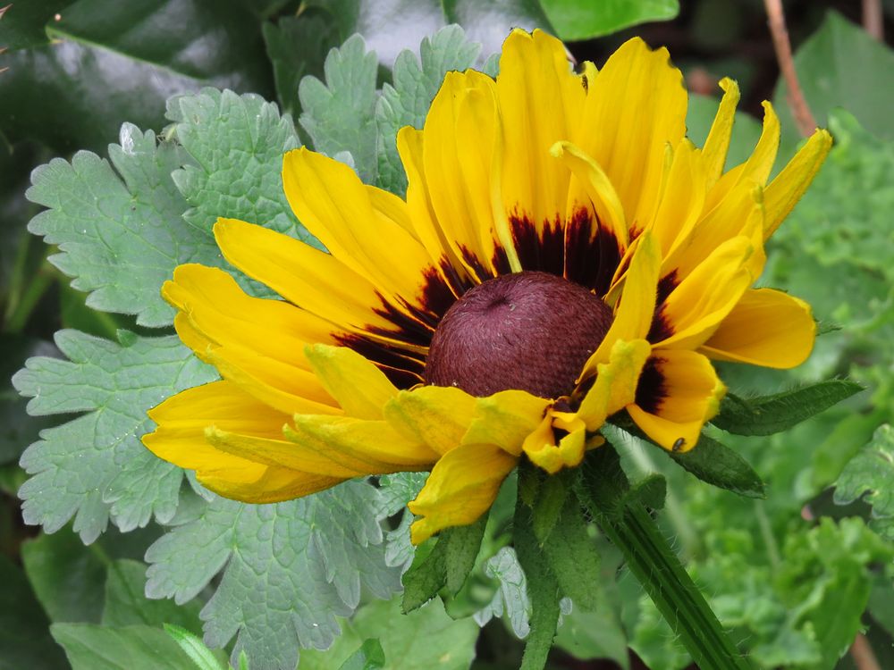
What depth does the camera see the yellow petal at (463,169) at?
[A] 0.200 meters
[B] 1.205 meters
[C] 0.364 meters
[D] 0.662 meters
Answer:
[A]
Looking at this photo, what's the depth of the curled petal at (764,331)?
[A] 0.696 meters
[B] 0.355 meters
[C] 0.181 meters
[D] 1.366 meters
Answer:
[C]
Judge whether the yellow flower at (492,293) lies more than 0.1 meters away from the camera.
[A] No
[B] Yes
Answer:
[B]
